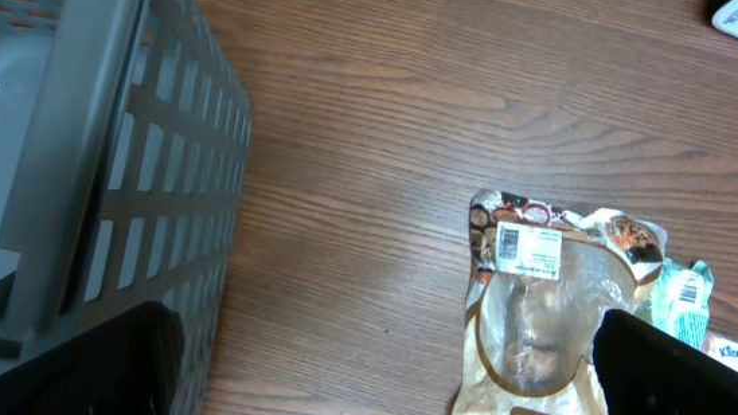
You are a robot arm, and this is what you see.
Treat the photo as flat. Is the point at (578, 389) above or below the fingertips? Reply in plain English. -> The point at (578, 389) appears below the fingertips in the photo.
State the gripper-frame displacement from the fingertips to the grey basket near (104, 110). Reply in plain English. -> Along the gripper's own axes, the grey basket is offset from the fingertips by 0.067 m to the left, 0.040 m up and 0.030 m forward.
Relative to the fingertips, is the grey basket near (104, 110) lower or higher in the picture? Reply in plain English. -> The grey basket near (104, 110) is higher in the picture.
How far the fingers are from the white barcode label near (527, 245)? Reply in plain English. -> The gap from the gripper tips to the white barcode label near (527, 245) is around 0.270 m.
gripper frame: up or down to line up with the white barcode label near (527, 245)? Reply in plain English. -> For pointing at the white barcode label near (527, 245), the required vertical shift in the gripper's frame is down.
